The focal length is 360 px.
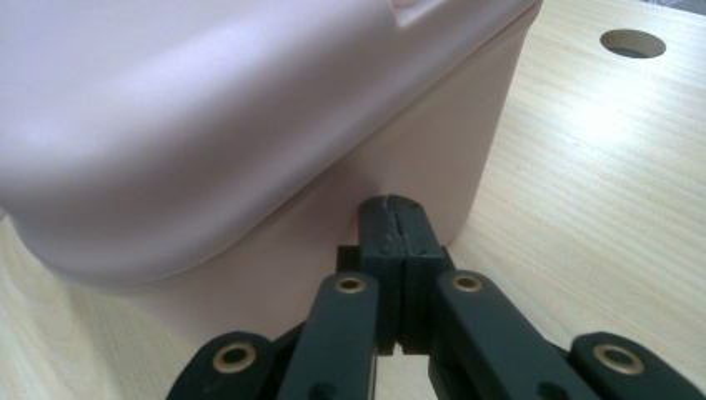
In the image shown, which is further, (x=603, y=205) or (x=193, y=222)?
(x=603, y=205)

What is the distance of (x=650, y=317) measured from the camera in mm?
173

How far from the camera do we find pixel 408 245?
0.269 feet

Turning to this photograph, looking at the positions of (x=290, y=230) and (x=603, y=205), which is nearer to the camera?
(x=290, y=230)

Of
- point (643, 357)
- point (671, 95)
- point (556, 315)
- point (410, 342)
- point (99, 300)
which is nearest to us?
point (643, 357)

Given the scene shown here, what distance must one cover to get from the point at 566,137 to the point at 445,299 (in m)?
0.235

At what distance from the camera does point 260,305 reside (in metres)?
0.095

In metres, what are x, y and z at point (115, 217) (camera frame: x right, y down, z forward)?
(-0.046, 0.003, 0.070)

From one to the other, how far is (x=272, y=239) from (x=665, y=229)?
22.7cm

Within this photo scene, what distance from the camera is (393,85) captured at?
0.080 m

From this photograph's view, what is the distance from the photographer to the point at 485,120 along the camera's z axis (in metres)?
0.147

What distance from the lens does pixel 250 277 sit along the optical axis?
86 mm

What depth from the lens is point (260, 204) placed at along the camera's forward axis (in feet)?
0.234

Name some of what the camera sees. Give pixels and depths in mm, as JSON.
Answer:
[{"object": "overhanging lid", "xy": [207, 125], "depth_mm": 75}]

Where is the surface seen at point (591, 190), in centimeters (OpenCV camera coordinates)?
(14.8, -0.5, 22.2)

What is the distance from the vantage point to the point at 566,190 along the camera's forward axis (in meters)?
0.223

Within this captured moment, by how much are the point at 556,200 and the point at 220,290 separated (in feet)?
0.681
